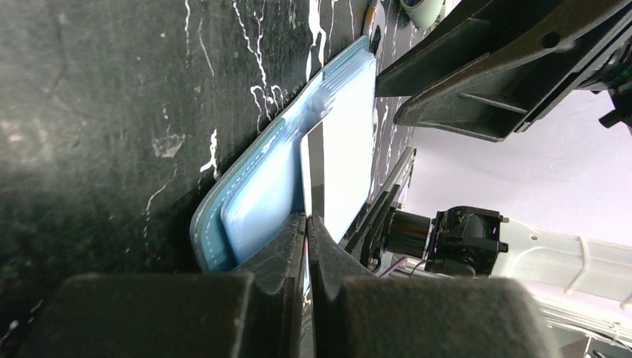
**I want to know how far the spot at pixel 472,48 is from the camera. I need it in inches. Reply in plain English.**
Measured from the camera, the spot at pixel 472,48 is 7.7 in away.

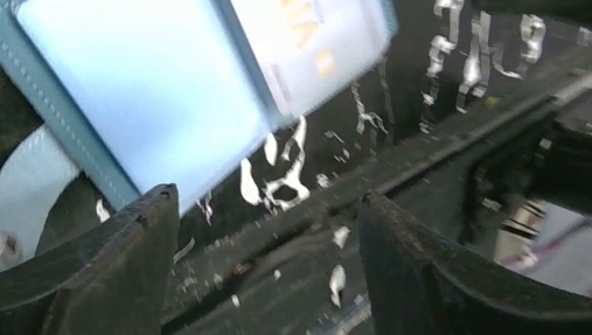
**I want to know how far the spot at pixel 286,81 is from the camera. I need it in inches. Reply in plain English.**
Measured from the camera, the spot at pixel 286,81 is 8.2 in away.

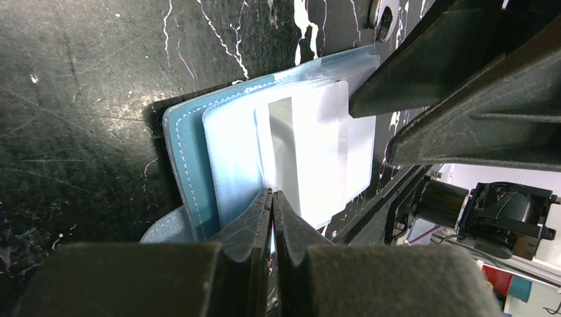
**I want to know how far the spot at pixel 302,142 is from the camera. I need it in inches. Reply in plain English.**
Measured from the camera, the spot at pixel 302,142 is 5.8 in away.

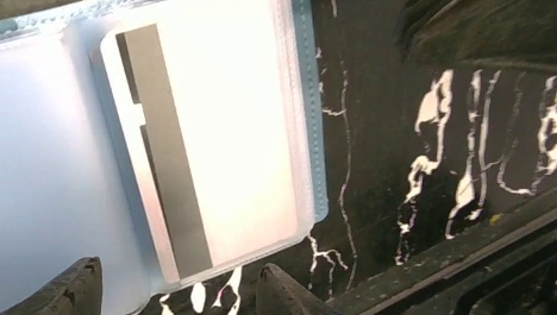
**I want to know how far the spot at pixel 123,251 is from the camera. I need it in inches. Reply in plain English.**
Measured from the camera, the spot at pixel 123,251 is 6.3 in away.

